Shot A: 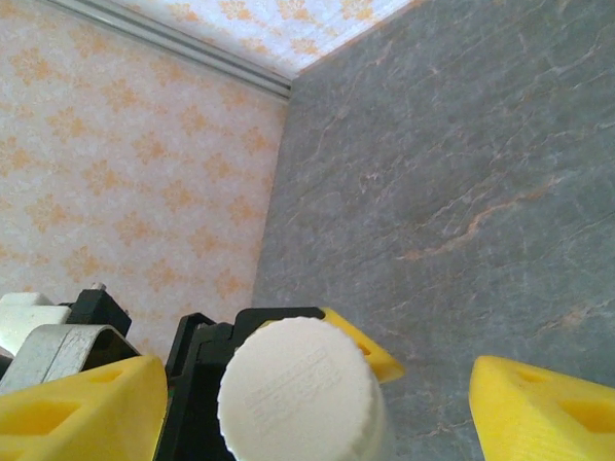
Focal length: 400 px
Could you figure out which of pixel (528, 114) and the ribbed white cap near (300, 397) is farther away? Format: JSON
{"value": "pixel (528, 114)"}
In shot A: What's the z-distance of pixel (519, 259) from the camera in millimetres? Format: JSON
{"value_mm": 320}
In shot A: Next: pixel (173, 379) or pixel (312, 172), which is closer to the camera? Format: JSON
{"value": "pixel (173, 379)"}
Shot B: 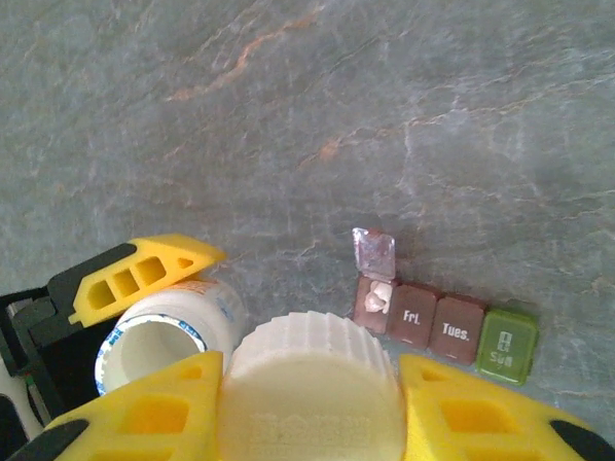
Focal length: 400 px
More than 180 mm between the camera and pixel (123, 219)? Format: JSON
{"value": true}
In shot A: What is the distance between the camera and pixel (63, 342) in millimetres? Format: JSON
{"value_mm": 119}
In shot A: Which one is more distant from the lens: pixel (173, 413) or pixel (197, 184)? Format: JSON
{"value": "pixel (197, 184)"}
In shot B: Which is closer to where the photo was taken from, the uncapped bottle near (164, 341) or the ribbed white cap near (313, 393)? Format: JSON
{"value": "ribbed white cap"}
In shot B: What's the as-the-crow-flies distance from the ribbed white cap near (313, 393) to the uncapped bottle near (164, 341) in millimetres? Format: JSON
{"value_mm": 67}
